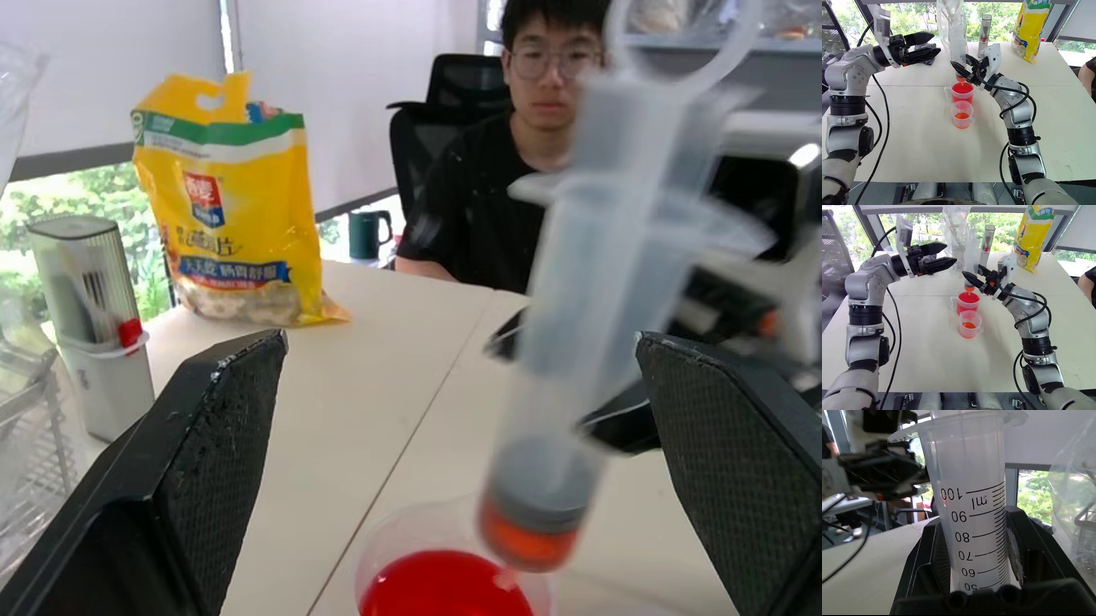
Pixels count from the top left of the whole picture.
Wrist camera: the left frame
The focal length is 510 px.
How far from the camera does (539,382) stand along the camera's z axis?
0.484ft

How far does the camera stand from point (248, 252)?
1.802 feet

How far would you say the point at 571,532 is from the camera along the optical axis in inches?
6.57

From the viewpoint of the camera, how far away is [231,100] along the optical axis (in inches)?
19.26

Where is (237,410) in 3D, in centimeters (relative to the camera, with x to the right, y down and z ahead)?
(-2.6, 1.5, 7.7)

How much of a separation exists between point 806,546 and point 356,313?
2.028 ft

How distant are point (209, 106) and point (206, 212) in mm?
110

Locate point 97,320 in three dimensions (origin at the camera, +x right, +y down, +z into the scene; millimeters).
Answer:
(-237, 6, 377)

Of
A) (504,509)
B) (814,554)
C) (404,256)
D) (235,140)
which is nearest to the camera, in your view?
(814,554)

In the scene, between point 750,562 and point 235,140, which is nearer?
point 750,562

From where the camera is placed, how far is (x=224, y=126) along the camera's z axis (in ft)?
1.648

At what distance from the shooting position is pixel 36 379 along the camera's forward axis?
26.2cm

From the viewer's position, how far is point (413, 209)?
1.005m

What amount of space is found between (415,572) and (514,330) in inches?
6.14

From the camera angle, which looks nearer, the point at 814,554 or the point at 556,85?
the point at 814,554

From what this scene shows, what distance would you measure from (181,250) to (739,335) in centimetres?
54.8

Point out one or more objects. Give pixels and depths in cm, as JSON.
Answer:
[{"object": "person", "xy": [478, 205], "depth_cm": 94.9}]

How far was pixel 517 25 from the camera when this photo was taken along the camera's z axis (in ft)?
2.680
